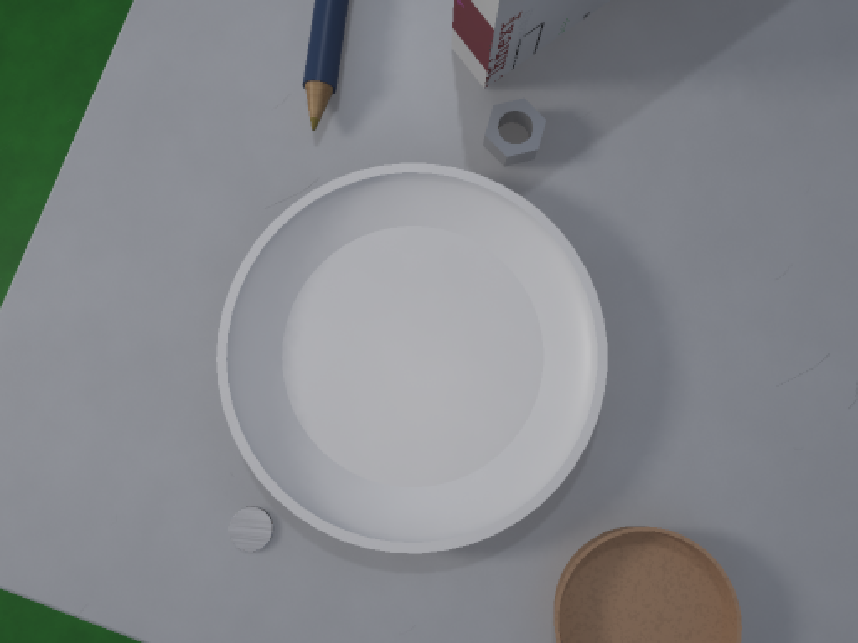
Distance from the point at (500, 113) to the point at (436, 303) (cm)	9
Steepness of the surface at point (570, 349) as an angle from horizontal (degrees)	27
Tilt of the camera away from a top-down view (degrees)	7
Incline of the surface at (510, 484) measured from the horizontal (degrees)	28
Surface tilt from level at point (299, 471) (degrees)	28
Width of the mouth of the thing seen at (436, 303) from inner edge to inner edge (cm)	16
